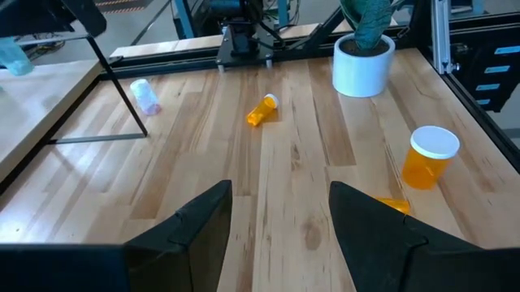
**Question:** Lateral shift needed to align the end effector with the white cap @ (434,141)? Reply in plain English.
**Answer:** In the left-right direction, the white cap @ (434,141) is displaced from the claw by 17.9 centimetres to the right.

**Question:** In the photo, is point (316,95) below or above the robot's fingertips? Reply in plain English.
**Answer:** In the photo, point (316,95) is above the robot's fingertips.

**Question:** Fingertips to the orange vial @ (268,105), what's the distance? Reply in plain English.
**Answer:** The Euclidean distance from the gripper fingertips to the orange vial @ (268,105) is 35.8 centimetres.

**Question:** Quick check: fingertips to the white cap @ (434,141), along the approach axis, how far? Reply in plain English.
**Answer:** Looking down the gripper's axis, the fingertips are behind the white cap @ (434,141) by 17.6 centimetres.

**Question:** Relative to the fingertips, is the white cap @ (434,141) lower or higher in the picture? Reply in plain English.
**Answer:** The white cap @ (434,141) is higher in the picture.

